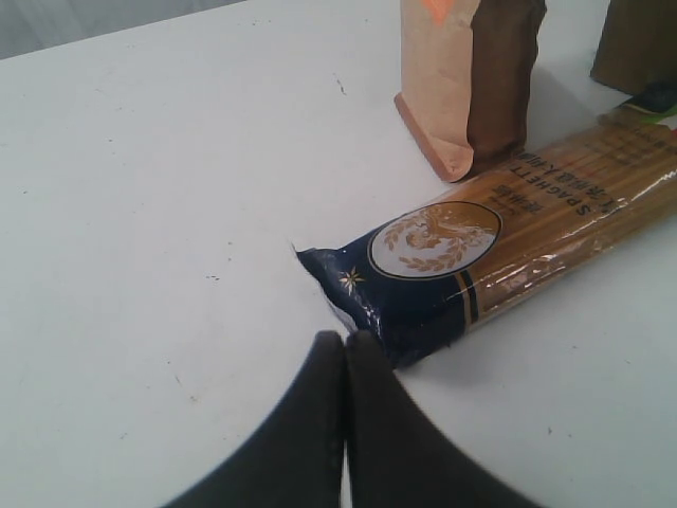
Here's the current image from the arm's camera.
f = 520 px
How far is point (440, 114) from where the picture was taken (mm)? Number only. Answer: 358
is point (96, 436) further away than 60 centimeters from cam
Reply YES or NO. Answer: NO.
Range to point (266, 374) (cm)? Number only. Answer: 27.7
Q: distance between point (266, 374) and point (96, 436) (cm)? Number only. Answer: 8.9
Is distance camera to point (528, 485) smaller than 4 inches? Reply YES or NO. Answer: NO.
